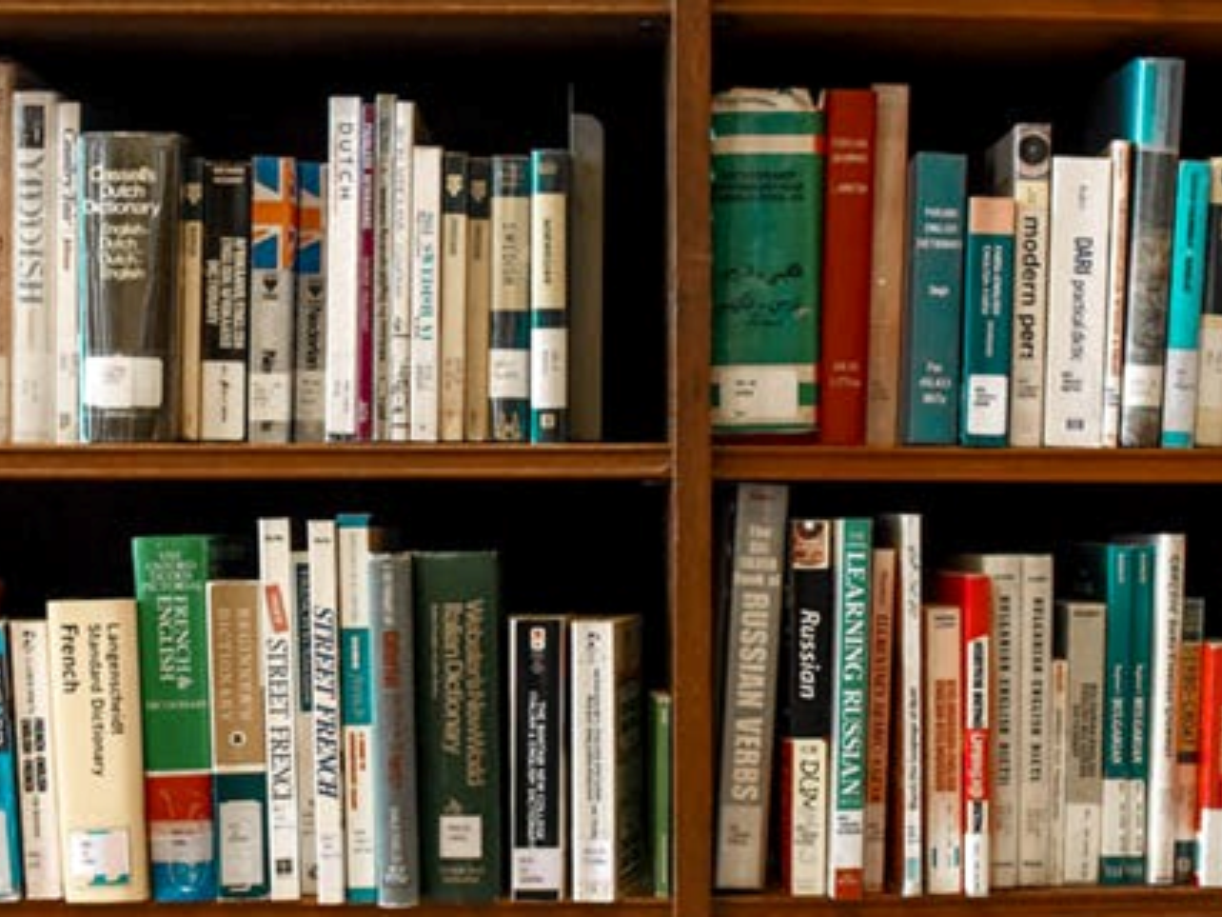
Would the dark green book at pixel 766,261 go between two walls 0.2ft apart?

nope

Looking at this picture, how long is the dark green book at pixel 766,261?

0.8ft end to end.

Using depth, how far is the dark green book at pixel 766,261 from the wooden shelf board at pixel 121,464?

approx 1.5ft

